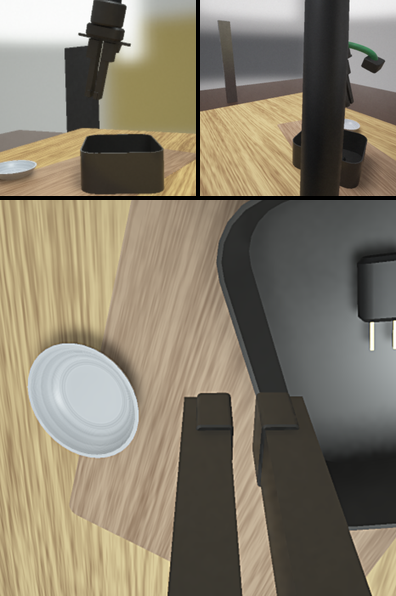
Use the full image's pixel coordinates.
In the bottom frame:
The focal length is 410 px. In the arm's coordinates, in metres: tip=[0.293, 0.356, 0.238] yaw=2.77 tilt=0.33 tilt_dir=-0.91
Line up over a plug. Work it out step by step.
Plug: at (384, 289)
Where the gripper would land: (294, 311)
Gap right in the image ≈ 0.050 m
Gap up in the image ≈ 0.020 m
Image right, in the arm's axes = (cos(yaw), sin(yaw)) = (cos(2.77), sin(2.77)) = (-0.932, 0.363)
Image up, in the arm's axes = (-sin(yaw), cos(yaw)) = (-0.363, -0.932)
Move = gap right * image right + gap up * image up = 0.050 * (-0.932, 0.363) + 0.020 * (-0.363, -0.932) = (-0.054, 0.000) m
Target = tip + move = (0.293, 0.356) + (-0.054, 0.000) = (0.239, 0.356) m
Length of the move = sqrt((-0.054)^2 + 0.000^2) = 0.054 m
Lined up before the move (within 0.02 m)? 0.054 >= 0.02, so no
